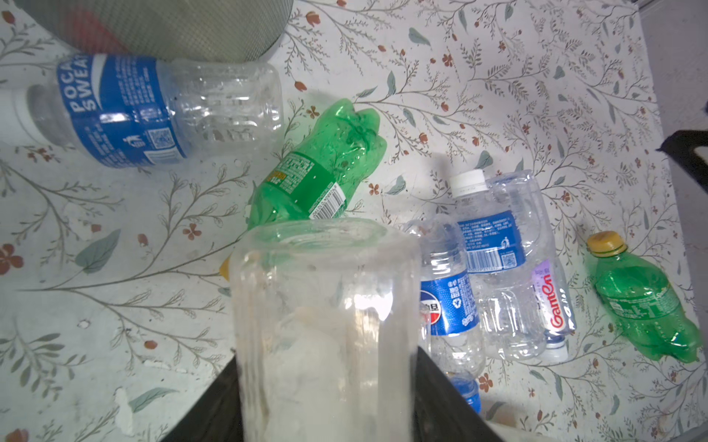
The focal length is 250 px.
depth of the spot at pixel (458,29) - 308 mm.
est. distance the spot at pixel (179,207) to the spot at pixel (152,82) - 84 mm.
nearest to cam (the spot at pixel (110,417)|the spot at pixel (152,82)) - The spot at pixel (152,82).
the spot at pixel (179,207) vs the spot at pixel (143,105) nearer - The spot at pixel (143,105).
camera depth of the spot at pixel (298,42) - 240 mm.
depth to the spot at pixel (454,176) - 238 mm.
